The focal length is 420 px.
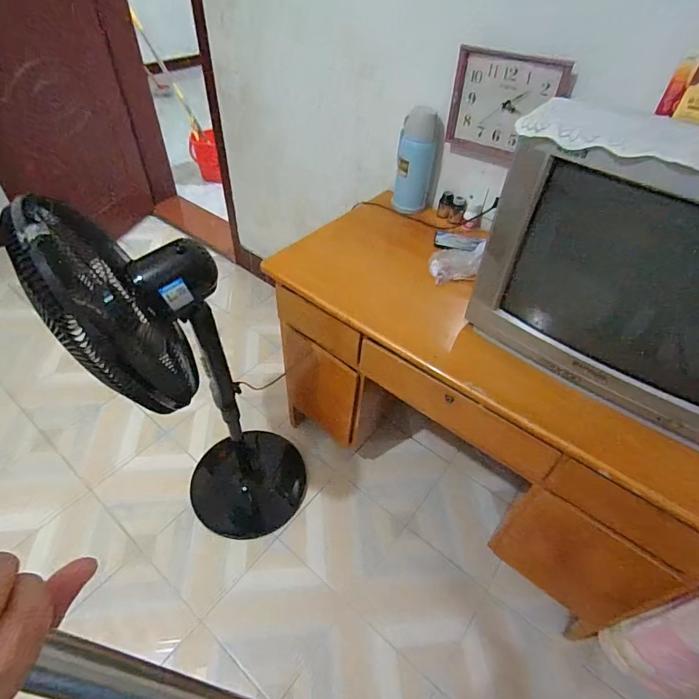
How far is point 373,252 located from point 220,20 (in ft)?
3.517

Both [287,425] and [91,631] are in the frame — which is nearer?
[91,631]

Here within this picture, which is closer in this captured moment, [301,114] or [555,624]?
[555,624]

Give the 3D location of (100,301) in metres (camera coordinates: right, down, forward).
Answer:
(-0.441, -0.085, 0.742)

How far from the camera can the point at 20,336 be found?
1884 mm

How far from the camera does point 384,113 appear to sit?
54.45 inches

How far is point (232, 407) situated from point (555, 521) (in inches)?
35.93

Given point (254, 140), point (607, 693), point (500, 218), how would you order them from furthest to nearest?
point (254, 140)
point (607, 693)
point (500, 218)

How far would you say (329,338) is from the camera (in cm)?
122.9

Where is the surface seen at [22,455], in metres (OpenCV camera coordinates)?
(-1.176, 0.383, 1.510)

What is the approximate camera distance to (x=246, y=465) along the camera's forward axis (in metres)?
1.554

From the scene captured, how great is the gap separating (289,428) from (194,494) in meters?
0.401

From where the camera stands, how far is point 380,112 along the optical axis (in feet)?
4.551

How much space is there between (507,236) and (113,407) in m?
1.572

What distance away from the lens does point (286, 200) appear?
190.2 cm

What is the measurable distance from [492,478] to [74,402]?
5.337 feet

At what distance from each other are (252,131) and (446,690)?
6.873 feet

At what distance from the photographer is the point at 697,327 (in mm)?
748

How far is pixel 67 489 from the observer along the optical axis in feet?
4.653

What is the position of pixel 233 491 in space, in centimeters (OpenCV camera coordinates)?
(-41.8, 51.1, 150.9)

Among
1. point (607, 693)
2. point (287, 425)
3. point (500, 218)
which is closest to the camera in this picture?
point (500, 218)

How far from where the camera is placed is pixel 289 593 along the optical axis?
49.78 inches
